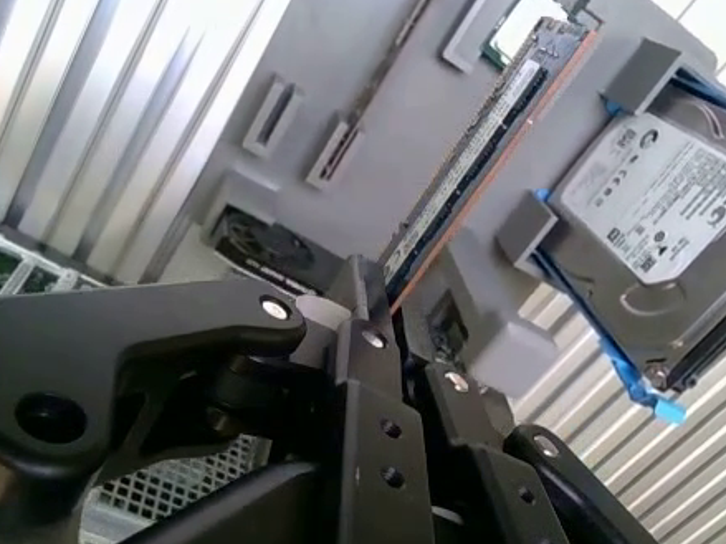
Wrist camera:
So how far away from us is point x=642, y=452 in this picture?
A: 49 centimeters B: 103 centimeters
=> A: 49 centimeters
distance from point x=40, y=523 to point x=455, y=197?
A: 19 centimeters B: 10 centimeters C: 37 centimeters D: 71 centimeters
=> B: 10 centimeters
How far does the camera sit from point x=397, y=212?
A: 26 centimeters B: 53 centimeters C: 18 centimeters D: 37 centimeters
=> D: 37 centimeters
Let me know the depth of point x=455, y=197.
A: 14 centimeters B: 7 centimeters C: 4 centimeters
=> A: 14 centimeters
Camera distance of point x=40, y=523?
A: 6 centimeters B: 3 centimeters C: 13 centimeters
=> A: 6 centimeters
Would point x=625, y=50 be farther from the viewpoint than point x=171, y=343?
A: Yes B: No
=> A: Yes
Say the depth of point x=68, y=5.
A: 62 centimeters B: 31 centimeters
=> B: 31 centimeters
